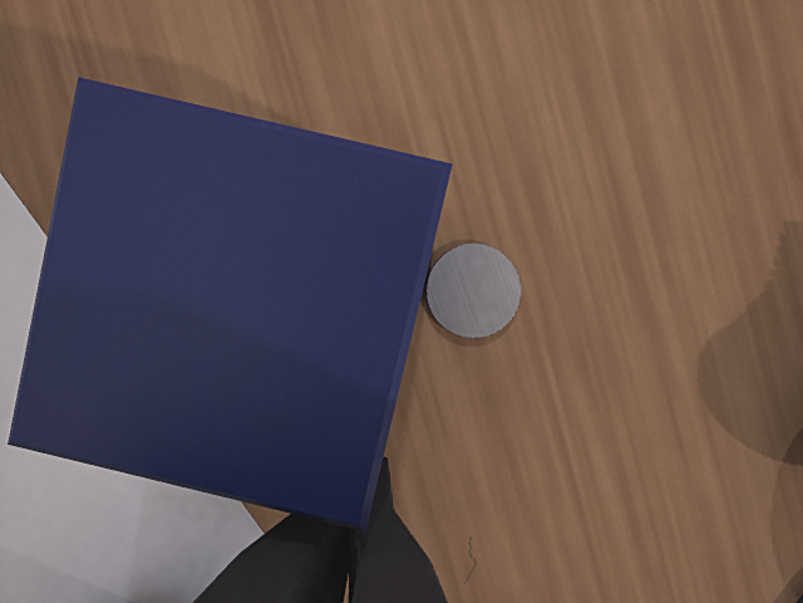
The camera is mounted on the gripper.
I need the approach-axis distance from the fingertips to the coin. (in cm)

0.9 cm

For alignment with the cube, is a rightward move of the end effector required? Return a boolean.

false

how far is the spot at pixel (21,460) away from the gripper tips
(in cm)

8.4 cm

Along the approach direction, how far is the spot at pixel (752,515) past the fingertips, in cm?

0.7 cm

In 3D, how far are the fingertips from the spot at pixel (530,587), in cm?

4.9 cm

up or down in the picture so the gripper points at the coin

up

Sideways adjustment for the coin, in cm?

right: 2.7 cm

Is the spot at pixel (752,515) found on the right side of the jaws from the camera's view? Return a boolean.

true

